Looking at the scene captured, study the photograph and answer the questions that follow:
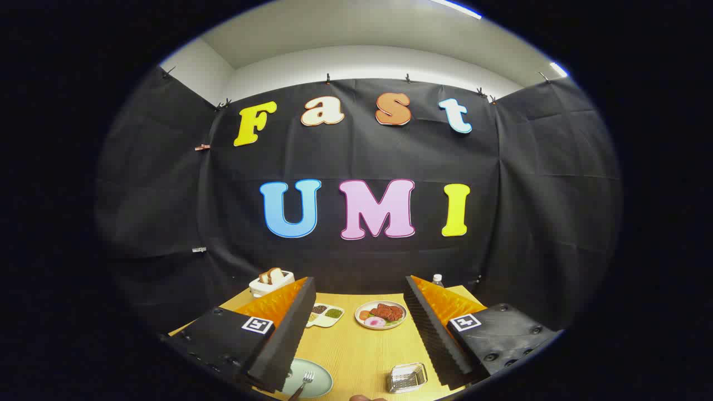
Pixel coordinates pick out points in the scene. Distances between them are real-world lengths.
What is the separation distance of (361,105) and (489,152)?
78.6cm

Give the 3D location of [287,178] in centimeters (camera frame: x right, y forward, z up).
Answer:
(-37.1, 86.0, 17.0)

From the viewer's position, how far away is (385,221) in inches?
33.73

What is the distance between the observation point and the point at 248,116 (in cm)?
85.9

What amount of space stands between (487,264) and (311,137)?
1291 millimetres

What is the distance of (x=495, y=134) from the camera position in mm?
811

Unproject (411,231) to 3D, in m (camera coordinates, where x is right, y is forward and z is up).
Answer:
(0.241, 0.849, -0.130)

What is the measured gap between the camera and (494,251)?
2.702 ft

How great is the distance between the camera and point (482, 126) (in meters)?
0.81

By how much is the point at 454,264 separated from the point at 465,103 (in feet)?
3.62

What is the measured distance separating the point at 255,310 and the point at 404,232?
2.690ft

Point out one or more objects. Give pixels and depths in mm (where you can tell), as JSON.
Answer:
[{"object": "bottle", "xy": [438, 279], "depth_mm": 564}, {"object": "wooden bench", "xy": [356, 348]}, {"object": "white toaster", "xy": [270, 283], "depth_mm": 641}, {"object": "divided tray", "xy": [325, 314], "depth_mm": 616}, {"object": "wire cutlery holder", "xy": [408, 377]}, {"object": "pale green plate", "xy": [317, 379]}]

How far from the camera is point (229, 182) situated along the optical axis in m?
0.87

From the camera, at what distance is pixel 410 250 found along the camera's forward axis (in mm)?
853

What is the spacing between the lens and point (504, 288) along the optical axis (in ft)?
2.26

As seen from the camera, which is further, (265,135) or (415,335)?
(265,135)

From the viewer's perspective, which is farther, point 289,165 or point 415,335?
point 289,165
